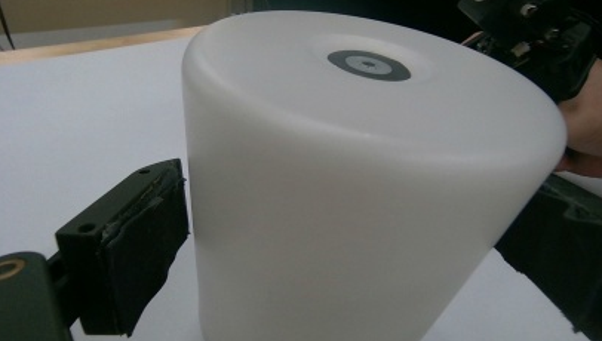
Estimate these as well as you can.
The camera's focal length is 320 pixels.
* **point column 25, row 190 observed depth:** 7.3 inches
* **point column 581, row 24 observed depth:** 7.5 inches
* **point column 55, row 103 observed depth:** 10.2 inches
* **point column 108, row 329 observed depth:** 2.6 inches
* **point column 513, row 325 observed depth:** 6.3 inches
* **point column 86, row 150 observed depth:** 8.7 inches
* **line length point column 55, row 103 to point column 108, row 329:** 10.5 inches
